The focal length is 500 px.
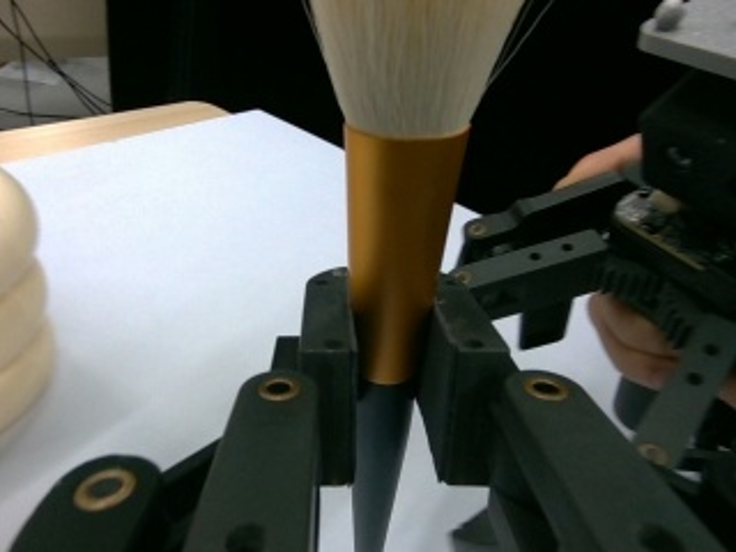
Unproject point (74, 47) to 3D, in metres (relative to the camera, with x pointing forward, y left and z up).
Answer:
(1.501, 0.918, 0.717)

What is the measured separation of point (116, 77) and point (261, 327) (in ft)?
4.52

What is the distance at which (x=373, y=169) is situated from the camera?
7.1 cm

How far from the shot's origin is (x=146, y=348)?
26.0 centimetres

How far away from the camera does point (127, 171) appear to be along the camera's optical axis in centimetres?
40.5

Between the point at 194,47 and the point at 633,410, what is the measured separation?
131.4cm

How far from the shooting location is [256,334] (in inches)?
11.45

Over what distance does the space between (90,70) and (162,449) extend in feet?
6.73

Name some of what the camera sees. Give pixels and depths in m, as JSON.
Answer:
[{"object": "brush", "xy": [401, 231], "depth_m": 0.076}]

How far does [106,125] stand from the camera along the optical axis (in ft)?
1.66

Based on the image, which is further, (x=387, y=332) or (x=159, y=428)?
(x=159, y=428)

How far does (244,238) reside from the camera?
0.37m

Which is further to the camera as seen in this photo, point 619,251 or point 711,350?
point 619,251

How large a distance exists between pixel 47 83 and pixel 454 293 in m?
2.46

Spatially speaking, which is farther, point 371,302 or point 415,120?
point 371,302

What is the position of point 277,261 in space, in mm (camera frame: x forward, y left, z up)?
(355, 65, 11)

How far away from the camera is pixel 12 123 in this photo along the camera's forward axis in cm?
167.9

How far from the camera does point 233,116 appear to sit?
554 mm
